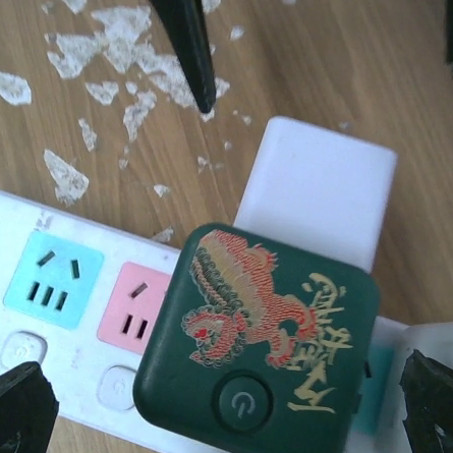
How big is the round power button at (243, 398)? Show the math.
True size ≈ 1.3 cm
Opposite edges: (243, 376), (243, 430)
Size in pixels = 430 − 376 = 54 px
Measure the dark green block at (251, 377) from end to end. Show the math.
True size ≈ 5.4 cm
Opposite edges: (227, 450), (294, 248)
Size in pixels = √((294 − 227)² + (450 − 248)²) = 213 px
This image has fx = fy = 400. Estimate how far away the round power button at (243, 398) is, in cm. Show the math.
Distance from the camera = focal length × true size / size in pixels = 400 × 1.3 / 54 = 9.6 cm
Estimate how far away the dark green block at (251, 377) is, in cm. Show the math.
Distance from the camera = focal length × true size / size in pixels = 400 × 5.4 / 213 = 10.1 cm
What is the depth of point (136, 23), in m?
0.224
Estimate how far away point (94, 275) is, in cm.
16.4
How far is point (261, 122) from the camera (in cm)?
21.1
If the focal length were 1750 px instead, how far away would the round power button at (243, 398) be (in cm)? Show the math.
Distance from the camera = focal length × true size / size in pixels = 1750 × 1.3 / 54 = 42.1 cm
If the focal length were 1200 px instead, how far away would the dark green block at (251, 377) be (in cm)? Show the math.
Distance from the camera = focal length × true size / size in pixels = 1200 × 5.4 / 213 = 30.4 cm
